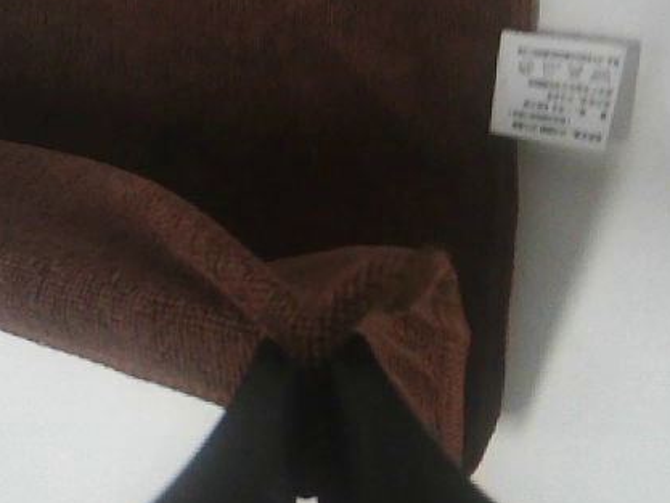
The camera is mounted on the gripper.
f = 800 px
<question>Depth check: which is nearer the camera, the towel @ (177, 42) or the small white tag @ (563, 87)?</question>
<answer>I'd say the small white tag.</answer>
<question>More than 4.8 cm wide: is that true of the small white tag @ (563, 87)? Reply YES or NO.</question>
<answer>NO.</answer>
